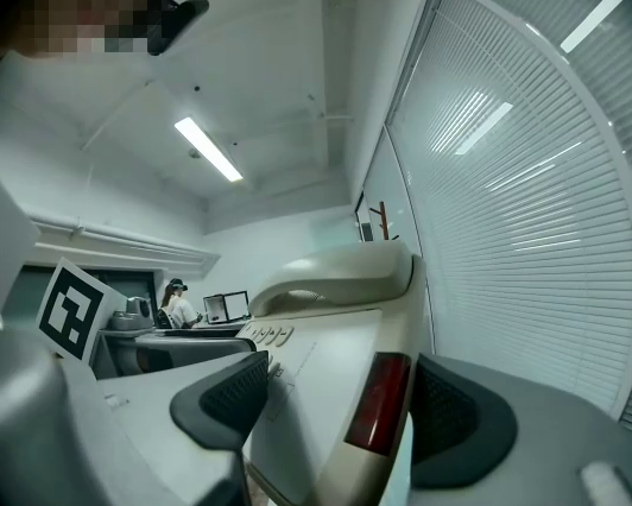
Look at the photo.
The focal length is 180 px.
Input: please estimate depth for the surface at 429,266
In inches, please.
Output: 39.5
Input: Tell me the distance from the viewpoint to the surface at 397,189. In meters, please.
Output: 1.305
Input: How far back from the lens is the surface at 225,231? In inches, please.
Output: 134.5
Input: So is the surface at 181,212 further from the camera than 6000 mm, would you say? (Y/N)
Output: N
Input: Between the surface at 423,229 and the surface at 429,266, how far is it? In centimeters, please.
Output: 24.1
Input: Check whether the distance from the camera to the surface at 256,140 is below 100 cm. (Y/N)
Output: N
